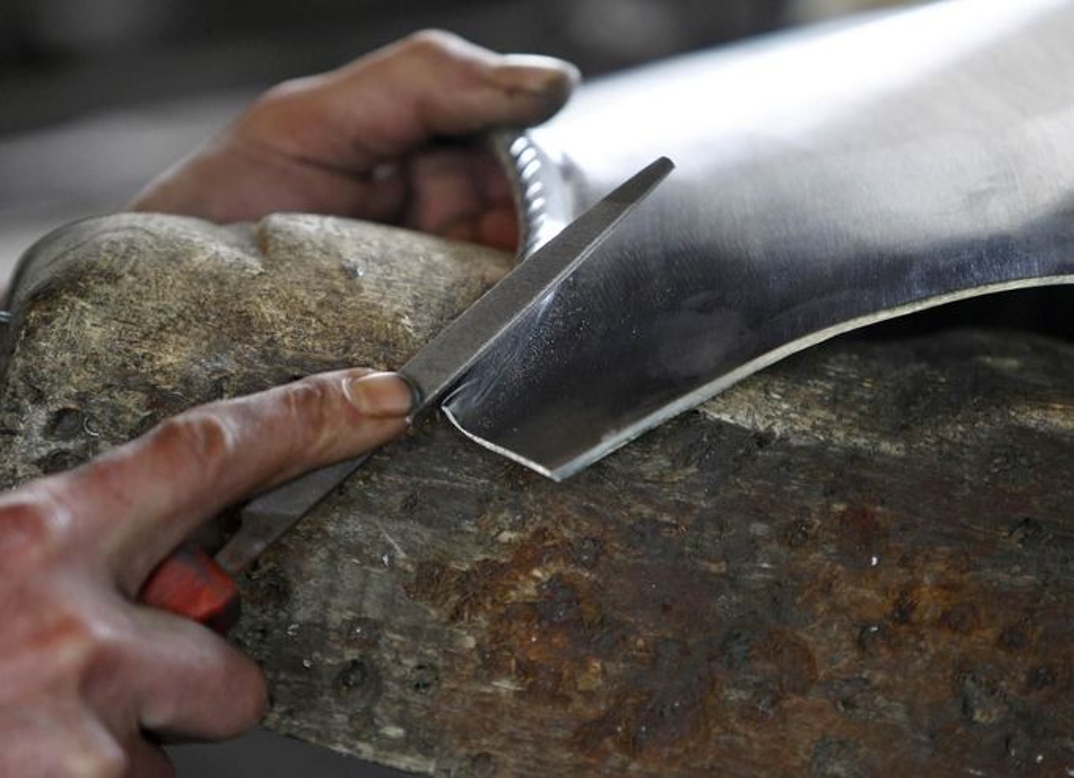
At what distance from the camera does the point at (x=95, y=536) appear? No need to be exact. Say it as you would aloud. -> Forty-nine centimetres.
Camera distance of the red tool handle seen at (x=194, y=589)? No need to be exact. Say it as you would aloud. -> Fifty-one centimetres.
Depth estimate for the point at (x=843, y=643), please. No need to be exact. Say it as you would aloud. -> Fifty-four centimetres.
depth from camera for the point at (x=400, y=536)
No need to be exact. Say it as you would aloud. -> Fifty-five centimetres.
what is distance of the point at (x=235, y=418) to the camera
No need to be exact. Say it as you would aloud. -> Fifty-one centimetres.
How far is the point at (x=400, y=536) away from the red tool handle seen at (x=194, y=589)? No need to be exact. Say it as you would aloud. -> Seven centimetres.
